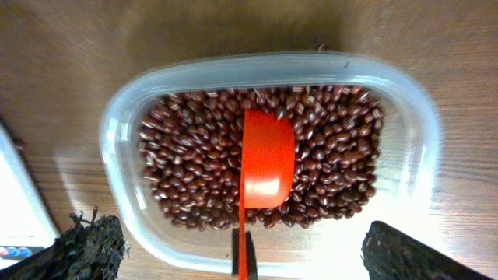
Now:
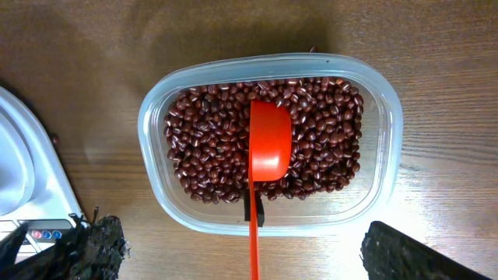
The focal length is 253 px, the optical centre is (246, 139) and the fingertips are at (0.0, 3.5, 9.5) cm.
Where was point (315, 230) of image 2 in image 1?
[318, 268]
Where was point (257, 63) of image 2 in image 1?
[253, 65]
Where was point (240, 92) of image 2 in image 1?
[232, 100]
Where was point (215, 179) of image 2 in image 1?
[200, 202]
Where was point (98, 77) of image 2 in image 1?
[67, 74]
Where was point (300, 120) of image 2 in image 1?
[306, 135]
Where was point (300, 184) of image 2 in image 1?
[303, 210]
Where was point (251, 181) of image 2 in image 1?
[242, 208]
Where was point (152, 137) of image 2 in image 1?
[122, 150]
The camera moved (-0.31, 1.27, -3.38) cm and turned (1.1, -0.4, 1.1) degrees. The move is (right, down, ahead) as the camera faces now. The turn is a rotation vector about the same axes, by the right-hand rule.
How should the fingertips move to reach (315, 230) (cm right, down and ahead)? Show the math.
Same point in image 1: (318, 268)
Lens distortion: small
Corrected for the turn = (318, 268) rotated by (-1.1, 0.4, -1.1) degrees = (323, 273)
Disparity in y = 273 - 230 = 43 px
Pixels from centre = 273 - 139 = 134 px
Depth = (focal length * move down - pixels from centre * move ahead) / disparity = (253 * 1.27 - 134 * (-3.38)) / 43 = (321.31 - (-452.92)) / 43 = 774.23 / 43 = 18.0 cm
Right of the camera = (x - centre x) * depth / focal length = (315 - 246) * 18.0 / 253 = 4.9 cm
Down from the camera = (y - centre y) * depth / focal length = (230 - 139) * 18.0 / 253 = 6.5 cm
Offset = (right, down, depth) - fingertips = (4.9, 6.5, 18.0) - (0.0, 3.5, 9.5) = (4.9, 3.0, 8.5) cm
Would the fingertips close on that exact spot? no
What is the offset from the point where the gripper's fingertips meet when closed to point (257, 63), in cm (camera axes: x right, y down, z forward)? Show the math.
Same point in image 1: (253, 65)
Lens distortion: small
Corrected for the turn = (253, 65) rotated by (-1.1, 0.4, -1.1) degrees = (253, 70)
Disparity in y = 70 - 63 = 7 px, too small to triangulate
Depth by eye ≈ 14.4 cm
Right of the camera = (x - centre x) * depth / focal length = (257 - 246) * 14.4 / 253 = 0.6 cm
Down from the camera = (y - centre y) * depth / focal length = (63 - 139) * 14.4 / 253 = -4.3 cm
Offset = (right, down, depth) - fingertips = (0.6, -4.3, 14.4) - (0.0, 3.5, 9.5) = (0.6, -7.8, 4.9) cm
Would the fingertips close on that exact spot? no
